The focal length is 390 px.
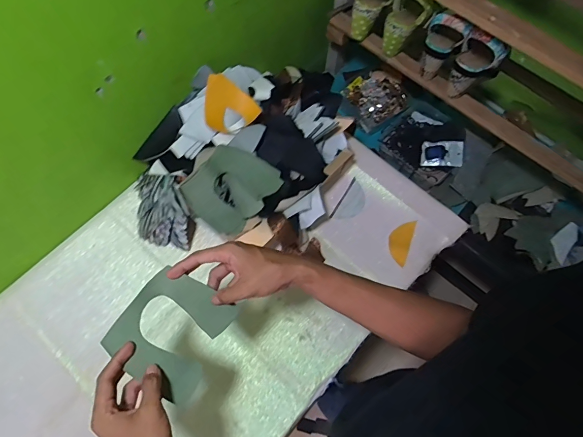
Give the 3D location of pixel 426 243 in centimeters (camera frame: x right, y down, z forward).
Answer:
(29.6, 5.4, 85.1)

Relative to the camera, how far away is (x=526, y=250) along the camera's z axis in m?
0.94

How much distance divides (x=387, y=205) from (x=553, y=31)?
543mm

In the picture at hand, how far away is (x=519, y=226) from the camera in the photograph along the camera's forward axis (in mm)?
960

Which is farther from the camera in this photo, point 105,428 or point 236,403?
point 236,403

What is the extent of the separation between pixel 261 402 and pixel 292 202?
0.38 m

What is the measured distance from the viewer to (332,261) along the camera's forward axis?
83.0 centimetres

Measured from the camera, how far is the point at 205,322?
498 millimetres

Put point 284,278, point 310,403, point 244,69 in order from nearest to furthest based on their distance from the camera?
point 284,278
point 310,403
point 244,69

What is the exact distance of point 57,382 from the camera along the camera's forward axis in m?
0.73

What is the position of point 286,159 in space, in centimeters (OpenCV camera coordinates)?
(-1.0, -11.9, 77.6)

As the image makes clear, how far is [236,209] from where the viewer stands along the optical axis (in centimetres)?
74.0

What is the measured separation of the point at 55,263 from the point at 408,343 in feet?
2.42

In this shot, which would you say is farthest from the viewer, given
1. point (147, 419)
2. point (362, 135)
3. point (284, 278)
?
point (362, 135)

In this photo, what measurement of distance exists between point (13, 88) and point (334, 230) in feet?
2.01

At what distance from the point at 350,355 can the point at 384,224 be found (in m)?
0.29

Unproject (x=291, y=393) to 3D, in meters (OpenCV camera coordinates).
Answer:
(0.000, 0.330, 0.730)

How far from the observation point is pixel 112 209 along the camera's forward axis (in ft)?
2.92

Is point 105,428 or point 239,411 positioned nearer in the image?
point 105,428

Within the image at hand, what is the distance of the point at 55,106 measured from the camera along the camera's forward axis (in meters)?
0.61

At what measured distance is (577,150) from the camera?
1043mm

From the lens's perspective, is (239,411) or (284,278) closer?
(284,278)

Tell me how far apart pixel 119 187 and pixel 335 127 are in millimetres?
484
